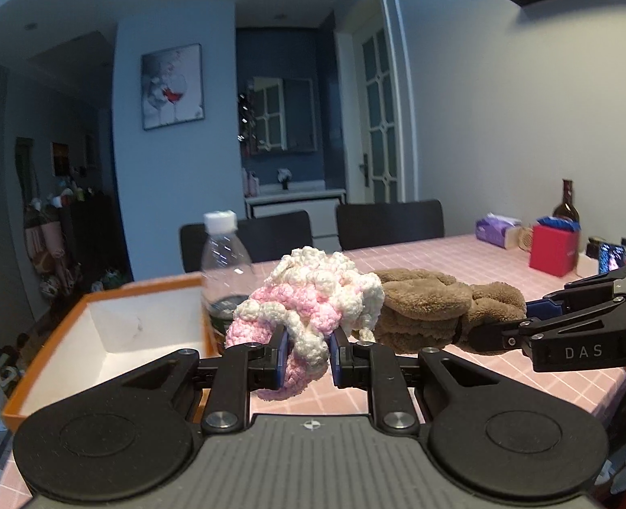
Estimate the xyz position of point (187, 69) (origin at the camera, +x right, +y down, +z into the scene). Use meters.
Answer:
(-0.847, -1.258, 1.643)

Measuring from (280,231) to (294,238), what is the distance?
4.9 centimetres

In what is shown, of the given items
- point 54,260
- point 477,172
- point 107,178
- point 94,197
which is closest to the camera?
point 477,172

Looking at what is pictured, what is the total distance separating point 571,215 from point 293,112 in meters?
2.373

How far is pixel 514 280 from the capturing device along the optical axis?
607 millimetres

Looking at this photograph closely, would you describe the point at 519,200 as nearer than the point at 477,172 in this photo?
Yes

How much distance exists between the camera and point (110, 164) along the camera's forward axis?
3.313 m

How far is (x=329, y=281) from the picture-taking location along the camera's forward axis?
0.511 ft

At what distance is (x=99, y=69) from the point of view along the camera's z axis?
2.109 meters

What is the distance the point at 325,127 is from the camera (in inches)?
98.05

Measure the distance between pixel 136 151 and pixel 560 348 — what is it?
2.206 meters

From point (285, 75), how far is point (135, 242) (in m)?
1.878

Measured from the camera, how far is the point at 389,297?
0.178 metres

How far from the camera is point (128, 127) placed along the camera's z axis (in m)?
1.646

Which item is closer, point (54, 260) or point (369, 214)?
point (369, 214)

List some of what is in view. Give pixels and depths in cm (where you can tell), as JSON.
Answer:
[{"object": "clear water bottle", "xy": [225, 265]}, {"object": "orange box", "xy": [107, 329], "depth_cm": 39.6}, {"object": "brown plush", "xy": [432, 309], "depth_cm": 16.4}]

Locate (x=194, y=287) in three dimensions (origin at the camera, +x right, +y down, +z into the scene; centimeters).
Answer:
(-17.9, 4.9, 43.3)

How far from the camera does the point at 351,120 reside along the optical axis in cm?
209.0
